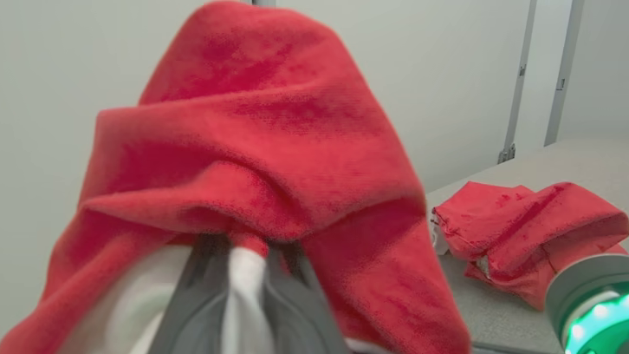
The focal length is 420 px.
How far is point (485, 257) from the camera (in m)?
0.452
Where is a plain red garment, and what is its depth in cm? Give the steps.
Location: (519, 231)
Endpoints: (465, 272), (586, 190)
Size in the image = √((586 − 465)² + (272 − 190)²) = 146 px
Physical size ≈ 14.7 cm
Depth = focal length × physical size ÷ size in the image = 420 × 14.7 ÷ 146 = 42.3 cm
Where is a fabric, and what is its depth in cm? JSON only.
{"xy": [253, 153], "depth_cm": 8.7}
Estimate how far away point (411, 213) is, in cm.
10.1
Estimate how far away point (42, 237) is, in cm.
61.4
